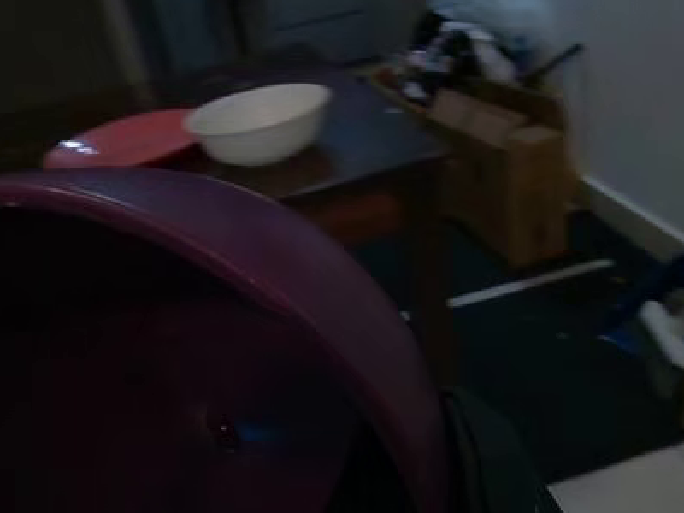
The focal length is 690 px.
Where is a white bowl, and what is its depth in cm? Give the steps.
Position in the image: (284, 130)
Endpoints: (200, 141), (325, 110)
Size in the image = √((325 − 200)² + (141 − 110)²) = 129 px
Actual size ≈ 13.9 cm
Distance from the camera = focal length × actual size / size in the image = 690 × 13.9 / 129 = 74.3 cm
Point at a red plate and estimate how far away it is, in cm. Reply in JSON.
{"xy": [147, 139], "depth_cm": 90.7}
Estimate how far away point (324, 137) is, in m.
0.793
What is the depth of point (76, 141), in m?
0.892
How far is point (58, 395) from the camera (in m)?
0.124
